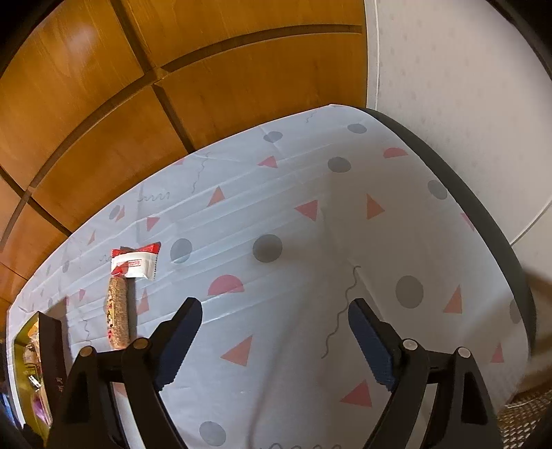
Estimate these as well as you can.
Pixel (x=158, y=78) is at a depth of 8 in.
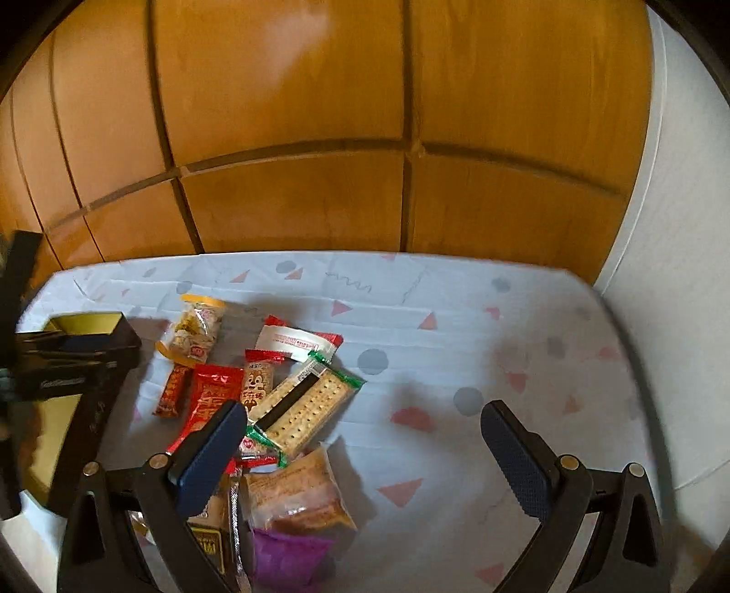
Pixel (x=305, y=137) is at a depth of 12 in.
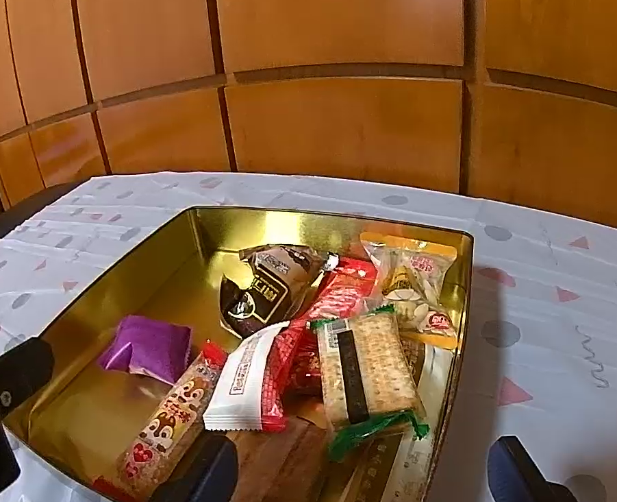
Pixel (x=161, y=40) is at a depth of 25 in.
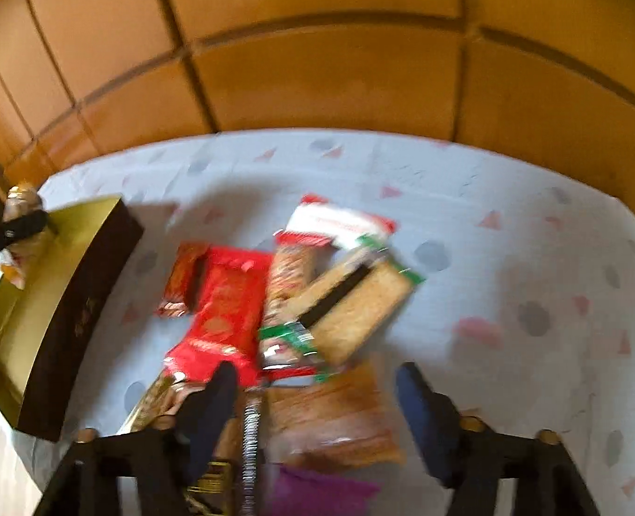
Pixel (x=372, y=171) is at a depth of 12 in.
